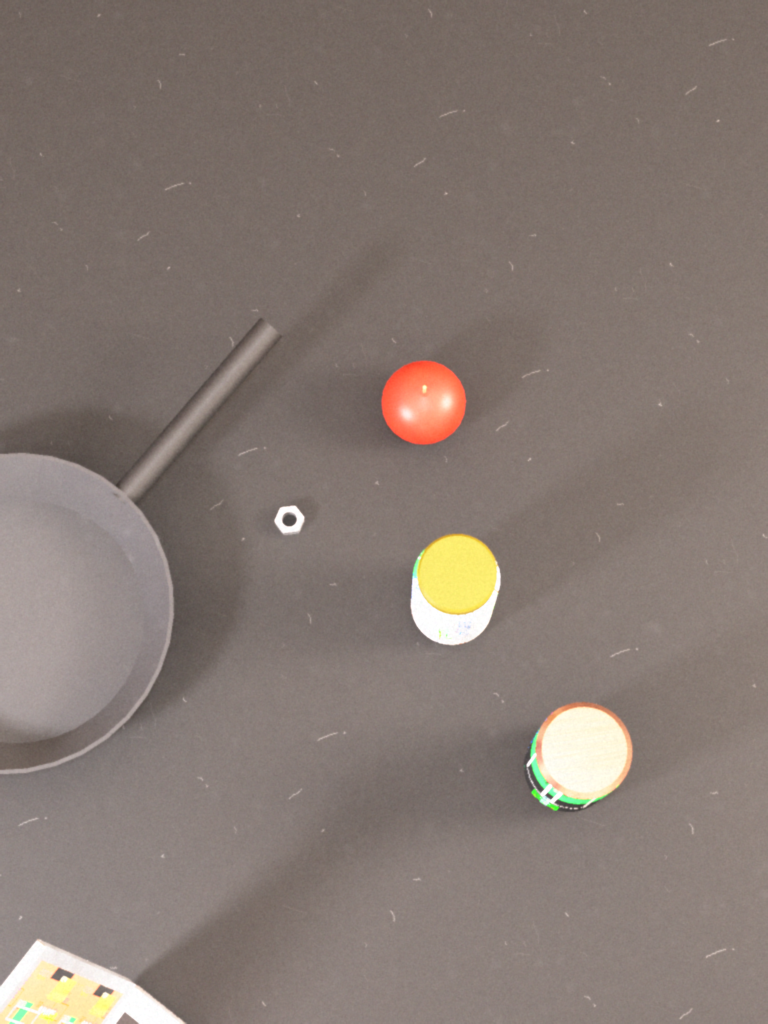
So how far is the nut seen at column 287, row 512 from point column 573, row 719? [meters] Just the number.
0.29
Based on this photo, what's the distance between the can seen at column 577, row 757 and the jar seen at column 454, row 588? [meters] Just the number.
0.14
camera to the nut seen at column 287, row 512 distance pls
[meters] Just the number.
1.43
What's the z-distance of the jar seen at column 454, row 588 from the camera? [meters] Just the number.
1.30
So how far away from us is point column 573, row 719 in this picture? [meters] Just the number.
1.28
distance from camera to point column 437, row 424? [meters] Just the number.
1.41
